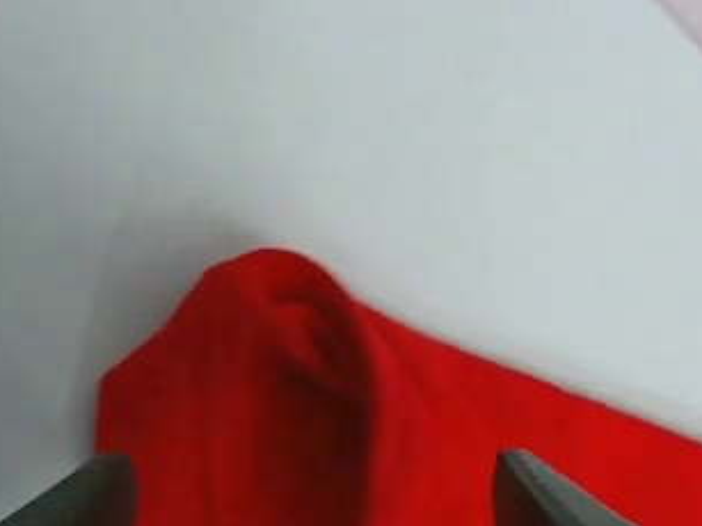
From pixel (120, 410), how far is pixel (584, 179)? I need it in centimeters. 15.0 centimeters
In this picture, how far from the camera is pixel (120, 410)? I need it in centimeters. 16.2 centimeters
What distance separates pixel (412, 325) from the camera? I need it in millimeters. 210 millimeters
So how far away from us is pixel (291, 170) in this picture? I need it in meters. 0.194 meters
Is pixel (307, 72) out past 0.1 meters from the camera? yes
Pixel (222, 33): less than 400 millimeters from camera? yes
